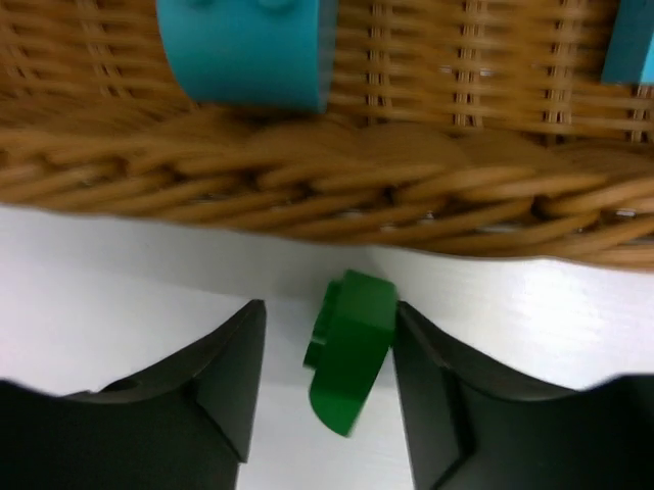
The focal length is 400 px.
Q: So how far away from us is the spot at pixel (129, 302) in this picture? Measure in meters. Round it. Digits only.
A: 0.16
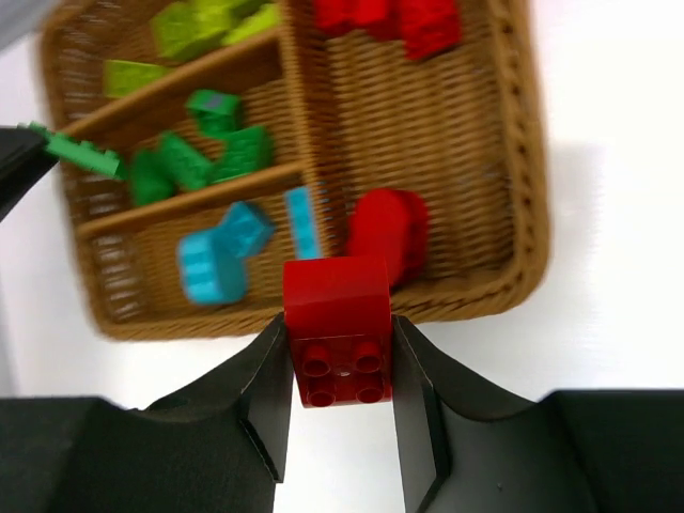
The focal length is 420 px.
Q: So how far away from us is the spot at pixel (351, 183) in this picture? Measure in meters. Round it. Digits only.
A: 0.29
